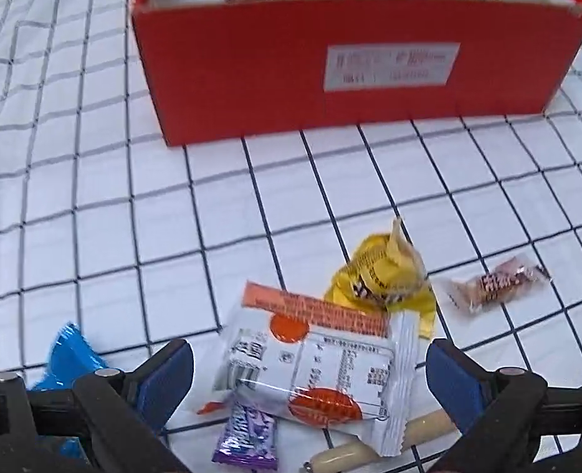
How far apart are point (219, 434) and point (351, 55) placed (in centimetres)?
20.8

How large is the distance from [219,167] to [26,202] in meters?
0.131

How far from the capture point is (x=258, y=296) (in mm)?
212

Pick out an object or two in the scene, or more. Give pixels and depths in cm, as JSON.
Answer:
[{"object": "red box", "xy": [359, 68], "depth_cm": 25.1}, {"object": "counter", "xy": [3, 168], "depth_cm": 28.4}]

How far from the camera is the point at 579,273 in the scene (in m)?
0.246

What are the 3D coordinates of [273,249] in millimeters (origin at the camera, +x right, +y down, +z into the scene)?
(-10, 7, 256)

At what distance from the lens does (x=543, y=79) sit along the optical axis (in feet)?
0.899

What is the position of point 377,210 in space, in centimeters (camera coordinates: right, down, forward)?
(5.0, -1.5, 26.8)

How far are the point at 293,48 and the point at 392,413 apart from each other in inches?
7.24

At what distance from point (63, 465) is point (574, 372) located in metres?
0.251

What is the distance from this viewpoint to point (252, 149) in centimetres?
29.1

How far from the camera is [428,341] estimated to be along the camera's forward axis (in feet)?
0.749

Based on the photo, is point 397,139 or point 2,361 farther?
point 397,139

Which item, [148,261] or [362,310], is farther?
[148,261]

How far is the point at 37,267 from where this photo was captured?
9.75 inches

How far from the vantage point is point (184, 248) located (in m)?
0.255

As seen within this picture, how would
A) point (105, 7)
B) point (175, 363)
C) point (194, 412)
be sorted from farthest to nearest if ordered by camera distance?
point (105, 7) → point (194, 412) → point (175, 363)

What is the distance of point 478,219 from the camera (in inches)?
10.45
